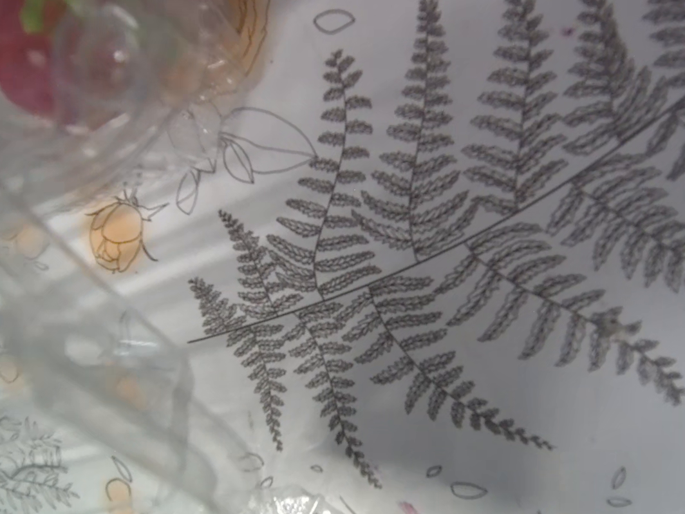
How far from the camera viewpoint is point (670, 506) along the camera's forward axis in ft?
0.313

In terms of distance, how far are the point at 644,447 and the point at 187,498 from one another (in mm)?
121

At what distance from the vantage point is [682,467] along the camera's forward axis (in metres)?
0.095

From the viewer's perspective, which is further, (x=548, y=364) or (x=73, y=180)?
(x=73, y=180)

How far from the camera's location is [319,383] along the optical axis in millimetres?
112

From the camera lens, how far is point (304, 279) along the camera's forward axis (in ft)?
0.365

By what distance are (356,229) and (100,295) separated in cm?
7.8

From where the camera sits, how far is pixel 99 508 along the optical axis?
0.130 metres

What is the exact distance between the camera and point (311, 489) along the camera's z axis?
11.4 cm

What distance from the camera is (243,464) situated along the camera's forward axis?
0.118 metres

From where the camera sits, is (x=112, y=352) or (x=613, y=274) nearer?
(x=613, y=274)

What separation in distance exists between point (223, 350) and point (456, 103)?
8.2cm

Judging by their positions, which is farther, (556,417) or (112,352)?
(112,352)

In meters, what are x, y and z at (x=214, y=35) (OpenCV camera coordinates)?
(-0.032, -0.050, 0.113)

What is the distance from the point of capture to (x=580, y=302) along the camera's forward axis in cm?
9.8

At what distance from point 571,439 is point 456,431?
1.03 inches

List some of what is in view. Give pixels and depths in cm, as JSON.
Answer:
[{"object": "flowered tablecloth", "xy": [582, 450], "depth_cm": 9.9}]

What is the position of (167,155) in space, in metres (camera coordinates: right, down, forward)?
(-0.047, -0.024, 0.118)
